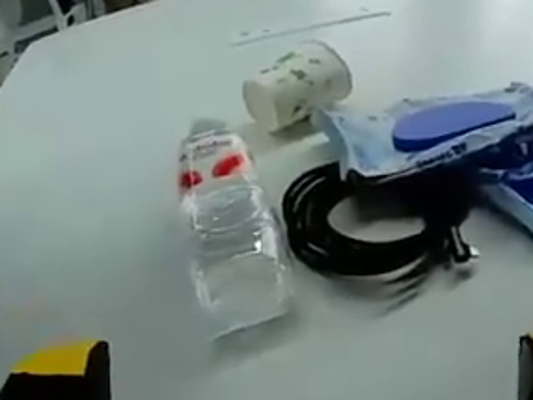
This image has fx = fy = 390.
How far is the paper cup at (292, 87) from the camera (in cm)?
35.4
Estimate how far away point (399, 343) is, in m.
0.190
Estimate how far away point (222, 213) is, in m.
0.204
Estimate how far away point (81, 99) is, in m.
0.474
